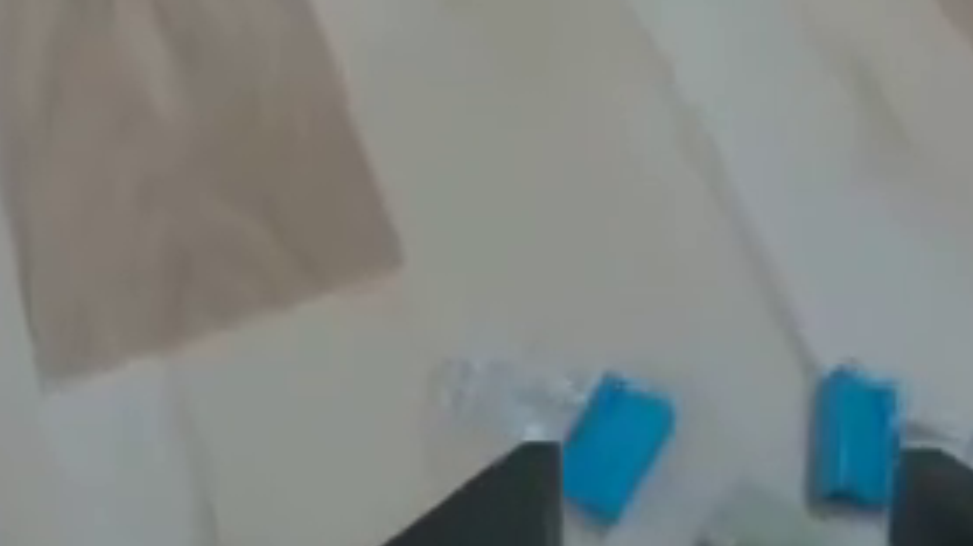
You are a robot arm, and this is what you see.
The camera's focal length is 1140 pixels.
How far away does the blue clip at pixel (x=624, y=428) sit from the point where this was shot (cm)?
13.6 centimeters
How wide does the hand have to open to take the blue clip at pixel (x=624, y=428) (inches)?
0.4 inches
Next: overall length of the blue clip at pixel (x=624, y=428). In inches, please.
0.6 inches
